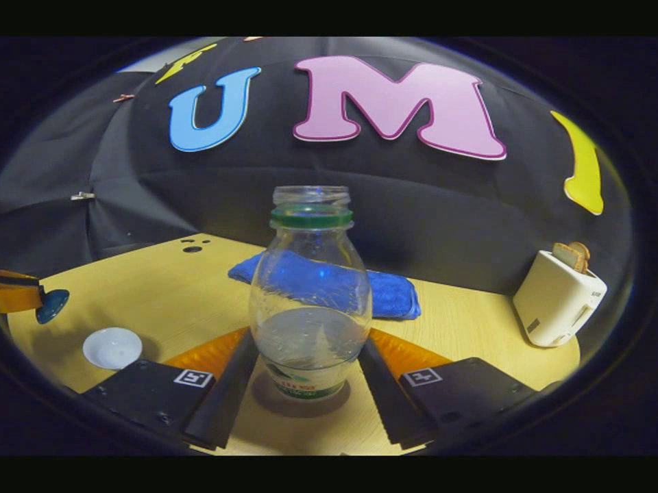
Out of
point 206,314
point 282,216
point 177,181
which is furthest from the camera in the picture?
point 177,181

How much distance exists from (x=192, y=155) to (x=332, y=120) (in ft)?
1.148

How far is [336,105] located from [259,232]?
397 mm

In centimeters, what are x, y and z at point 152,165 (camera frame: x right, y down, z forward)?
(-45.6, -25.3, 39.2)

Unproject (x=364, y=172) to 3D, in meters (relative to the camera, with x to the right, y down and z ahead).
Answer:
(0.065, -0.149, 0.363)

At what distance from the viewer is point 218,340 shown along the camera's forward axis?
0.106 metres

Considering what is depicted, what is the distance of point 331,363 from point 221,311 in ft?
0.843

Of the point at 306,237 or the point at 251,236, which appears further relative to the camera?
the point at 251,236

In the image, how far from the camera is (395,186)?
0.357 meters

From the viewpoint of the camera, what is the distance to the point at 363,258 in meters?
0.465

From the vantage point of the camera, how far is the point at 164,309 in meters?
0.258

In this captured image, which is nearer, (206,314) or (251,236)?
(206,314)

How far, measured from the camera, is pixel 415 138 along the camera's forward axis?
0.301m

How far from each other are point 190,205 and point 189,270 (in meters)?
0.223

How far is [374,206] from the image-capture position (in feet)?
1.284

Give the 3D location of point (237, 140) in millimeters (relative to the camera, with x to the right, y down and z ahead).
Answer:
(-198, -273, 401)

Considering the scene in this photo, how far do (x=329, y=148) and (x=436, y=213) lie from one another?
0.234 meters

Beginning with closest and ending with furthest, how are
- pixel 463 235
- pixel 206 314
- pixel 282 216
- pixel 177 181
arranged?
pixel 282 216
pixel 206 314
pixel 463 235
pixel 177 181

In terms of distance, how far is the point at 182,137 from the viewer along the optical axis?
15.70 inches

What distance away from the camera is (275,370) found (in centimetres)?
10.2

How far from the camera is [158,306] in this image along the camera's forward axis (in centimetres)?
26.0

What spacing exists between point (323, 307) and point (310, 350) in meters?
0.027

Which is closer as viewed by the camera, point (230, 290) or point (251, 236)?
point (230, 290)
